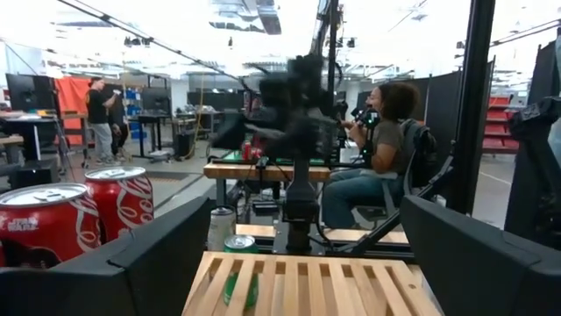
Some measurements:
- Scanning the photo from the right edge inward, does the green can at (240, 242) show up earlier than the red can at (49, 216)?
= yes
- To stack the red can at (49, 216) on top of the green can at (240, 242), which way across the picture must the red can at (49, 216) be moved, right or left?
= right
